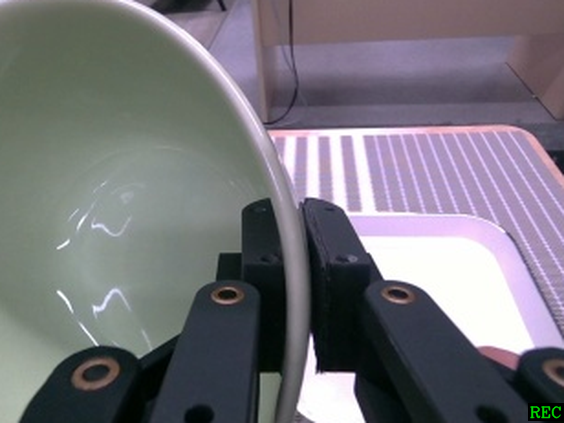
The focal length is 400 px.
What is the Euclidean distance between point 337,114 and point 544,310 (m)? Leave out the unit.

1.59

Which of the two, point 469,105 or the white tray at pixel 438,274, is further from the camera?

point 469,105

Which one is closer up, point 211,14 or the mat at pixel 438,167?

mat at pixel 438,167

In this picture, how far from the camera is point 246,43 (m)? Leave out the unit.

2.36

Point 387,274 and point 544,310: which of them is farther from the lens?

point 387,274

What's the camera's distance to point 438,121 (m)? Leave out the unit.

1.66

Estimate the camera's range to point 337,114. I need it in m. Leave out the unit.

1.75

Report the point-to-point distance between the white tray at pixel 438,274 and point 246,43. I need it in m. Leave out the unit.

2.35

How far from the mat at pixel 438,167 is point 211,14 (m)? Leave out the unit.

2.93

